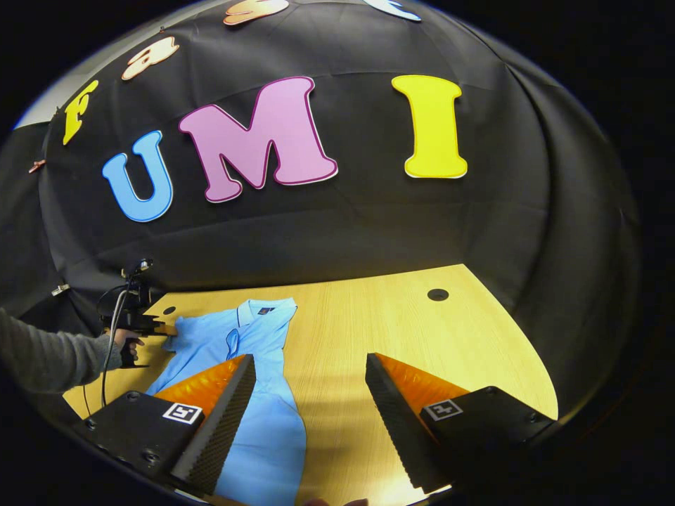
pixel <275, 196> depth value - 50 cm
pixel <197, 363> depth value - 36 cm
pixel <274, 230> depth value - 56 cm
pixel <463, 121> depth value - 37 cm
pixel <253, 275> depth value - 65 cm
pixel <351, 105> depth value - 38 cm
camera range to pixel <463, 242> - 57 cm
